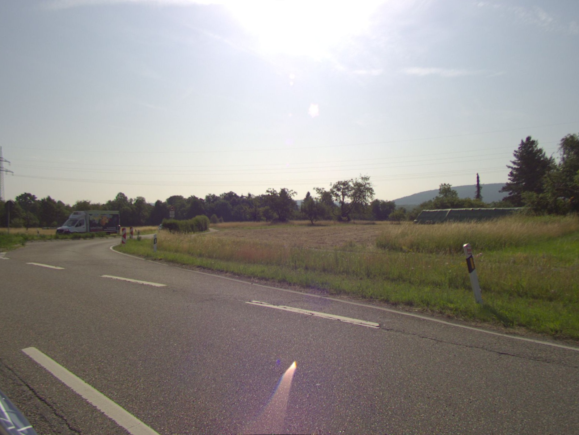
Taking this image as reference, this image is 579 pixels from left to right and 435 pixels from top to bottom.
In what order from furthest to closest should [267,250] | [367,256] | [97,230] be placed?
[97,230], [267,250], [367,256]

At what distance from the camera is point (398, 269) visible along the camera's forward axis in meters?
9.73

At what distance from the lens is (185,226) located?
136ft

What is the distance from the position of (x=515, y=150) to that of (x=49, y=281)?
88.9 metres

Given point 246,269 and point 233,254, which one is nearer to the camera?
point 246,269

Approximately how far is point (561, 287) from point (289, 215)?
6934 cm

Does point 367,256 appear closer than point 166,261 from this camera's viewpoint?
Yes

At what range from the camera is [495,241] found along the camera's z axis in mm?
17209

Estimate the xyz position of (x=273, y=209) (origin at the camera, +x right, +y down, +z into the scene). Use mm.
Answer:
(-3281, -1471, 71323)

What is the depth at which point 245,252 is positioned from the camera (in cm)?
1407

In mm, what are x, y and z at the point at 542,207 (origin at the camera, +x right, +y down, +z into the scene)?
(23777, -882, 34494)

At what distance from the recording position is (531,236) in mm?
19994

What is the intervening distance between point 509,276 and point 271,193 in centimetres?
6629

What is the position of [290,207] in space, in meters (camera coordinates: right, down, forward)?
(0.19, -1.97, 73.44)

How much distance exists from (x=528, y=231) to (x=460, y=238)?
6.83 meters

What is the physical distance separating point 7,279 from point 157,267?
4251 mm

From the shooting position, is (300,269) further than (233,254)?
No

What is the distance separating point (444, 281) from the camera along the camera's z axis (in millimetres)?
8160

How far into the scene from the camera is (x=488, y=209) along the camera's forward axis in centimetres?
6577

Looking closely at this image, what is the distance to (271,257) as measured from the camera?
13.3m

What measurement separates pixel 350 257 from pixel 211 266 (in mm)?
4610

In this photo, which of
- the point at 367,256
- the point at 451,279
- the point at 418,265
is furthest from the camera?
the point at 367,256

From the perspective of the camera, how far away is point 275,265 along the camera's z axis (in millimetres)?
12154
